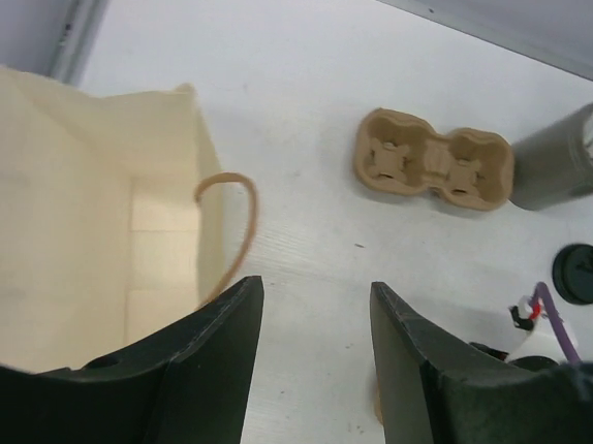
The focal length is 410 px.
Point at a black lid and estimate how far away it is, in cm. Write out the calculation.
Location: (584, 270)
Edges: (583, 244), (583, 304)
Span in the image = 304 - 244 = 60 px
Physical span ~ 8.5 cm
Depth = focal length * physical span / span in the image = 410 * 8.5 / 60 = 58.1 cm
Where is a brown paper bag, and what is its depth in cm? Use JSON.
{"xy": [111, 252], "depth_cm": 42.9}
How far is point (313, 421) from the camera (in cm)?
50.5
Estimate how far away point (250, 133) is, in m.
0.529
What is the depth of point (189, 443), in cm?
7.7
